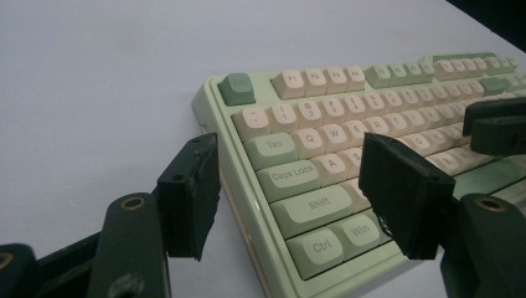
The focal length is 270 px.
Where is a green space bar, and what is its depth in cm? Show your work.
Location: (494, 176)
Endpoints: (486, 165), (494, 190)
Apparent size = sqrt((494 - 486)^2 + (190 - 165)^2) = 26 px
Actual size ≈ 1.8 cm
Distance from the camera = focal length * actual size / apparent size = 270 * 1.8 / 26 = 18.7 cm
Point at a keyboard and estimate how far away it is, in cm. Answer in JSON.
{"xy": [289, 117], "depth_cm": 15.9}
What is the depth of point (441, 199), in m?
0.071
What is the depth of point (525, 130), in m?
0.153
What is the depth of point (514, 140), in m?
0.157
